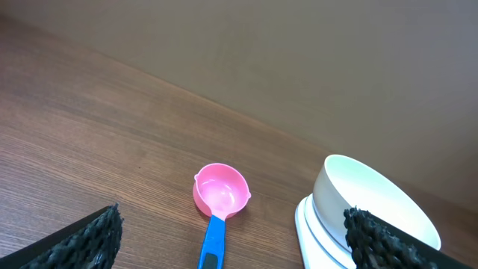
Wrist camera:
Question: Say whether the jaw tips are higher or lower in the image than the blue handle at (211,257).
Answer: In the image, the jaw tips appear higher than the blue handle at (211,257).

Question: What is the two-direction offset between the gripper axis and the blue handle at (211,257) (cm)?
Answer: About 2.8 centimetres left and 15.1 centimetres down.

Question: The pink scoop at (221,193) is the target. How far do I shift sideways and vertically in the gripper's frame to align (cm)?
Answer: Shift 2.5 centimetres left and 15.2 centimetres down.

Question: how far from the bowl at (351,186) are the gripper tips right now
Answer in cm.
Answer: Around 36.5 centimetres to the bowl at (351,186).

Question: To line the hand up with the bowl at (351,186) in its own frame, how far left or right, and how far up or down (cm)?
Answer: The gripper should go 18.7 centimetres right and 18.2 centimetres down.

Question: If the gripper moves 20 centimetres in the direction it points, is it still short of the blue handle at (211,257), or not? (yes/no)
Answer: No.

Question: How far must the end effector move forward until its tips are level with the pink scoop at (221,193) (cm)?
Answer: Close to 20.0 centimetres.

